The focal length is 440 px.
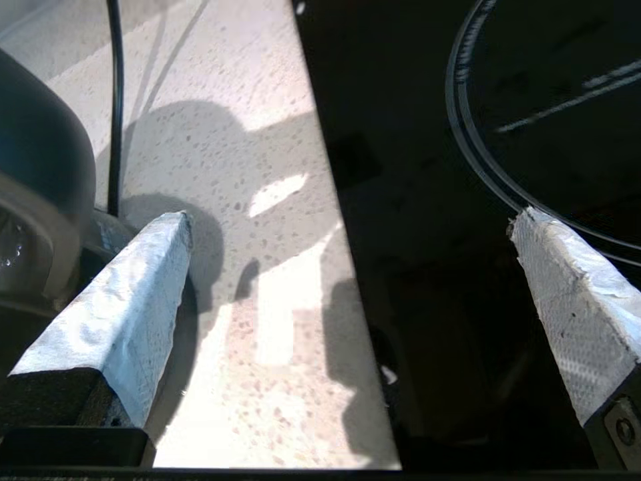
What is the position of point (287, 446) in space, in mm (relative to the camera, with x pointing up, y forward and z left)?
(-94, 197, 15)

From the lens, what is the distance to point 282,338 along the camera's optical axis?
21.9 cm

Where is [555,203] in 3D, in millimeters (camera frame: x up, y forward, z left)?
(16, 190, -103)

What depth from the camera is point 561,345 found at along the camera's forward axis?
105mm

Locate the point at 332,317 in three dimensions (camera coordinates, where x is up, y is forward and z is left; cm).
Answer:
(-3.8, 21.4, -0.6)

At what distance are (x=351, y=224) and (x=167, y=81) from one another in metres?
0.22

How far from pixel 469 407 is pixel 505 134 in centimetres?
13.0

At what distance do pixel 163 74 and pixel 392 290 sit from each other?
10.77 inches

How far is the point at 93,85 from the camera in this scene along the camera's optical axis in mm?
380

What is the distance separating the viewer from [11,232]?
0.15 meters

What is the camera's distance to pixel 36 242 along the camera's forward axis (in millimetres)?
149

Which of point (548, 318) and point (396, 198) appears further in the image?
point (396, 198)

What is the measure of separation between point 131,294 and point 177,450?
15.5 centimetres

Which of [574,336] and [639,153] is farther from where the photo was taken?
[639,153]

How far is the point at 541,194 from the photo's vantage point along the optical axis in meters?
0.20

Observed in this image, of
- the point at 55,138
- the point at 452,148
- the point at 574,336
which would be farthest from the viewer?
the point at 452,148

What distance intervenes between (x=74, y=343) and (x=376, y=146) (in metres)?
0.19

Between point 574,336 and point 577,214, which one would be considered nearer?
point 574,336

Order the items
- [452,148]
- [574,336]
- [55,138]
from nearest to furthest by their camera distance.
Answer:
[574,336]
[55,138]
[452,148]

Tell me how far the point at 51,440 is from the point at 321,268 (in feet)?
0.55

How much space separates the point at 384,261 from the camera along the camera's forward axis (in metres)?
0.21

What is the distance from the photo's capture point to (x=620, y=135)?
19.0 centimetres

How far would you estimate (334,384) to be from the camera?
0.20 meters
